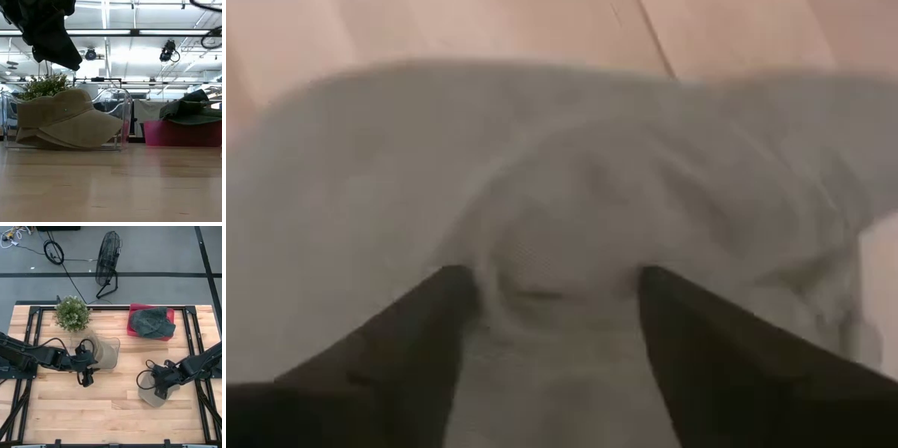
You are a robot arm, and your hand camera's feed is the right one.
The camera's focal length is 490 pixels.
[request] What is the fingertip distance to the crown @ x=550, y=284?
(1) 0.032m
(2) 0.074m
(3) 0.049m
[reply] 1
